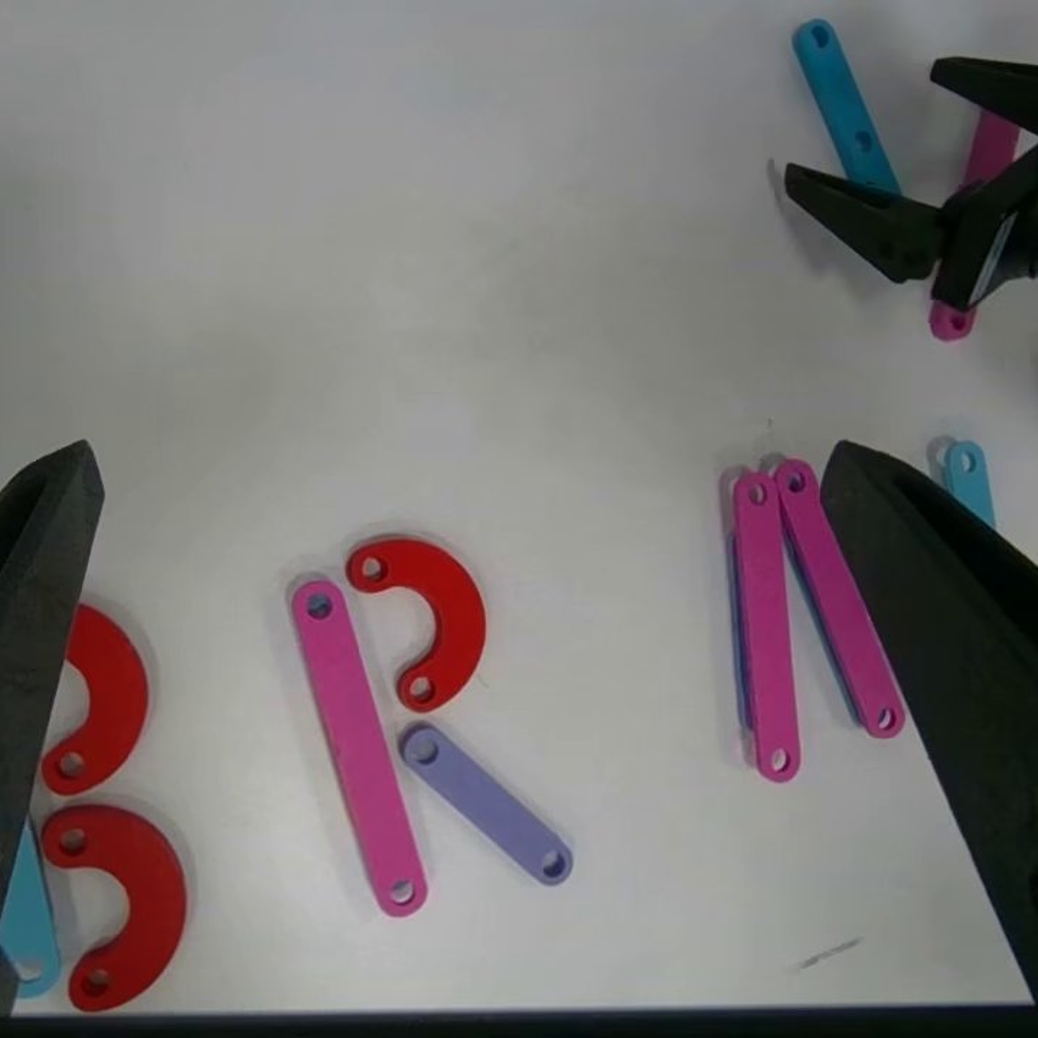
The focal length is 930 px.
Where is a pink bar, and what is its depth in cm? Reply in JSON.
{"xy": [319, 607], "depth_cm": 35.6}
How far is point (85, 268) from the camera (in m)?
0.35
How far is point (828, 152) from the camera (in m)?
0.42
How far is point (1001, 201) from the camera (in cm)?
34.8
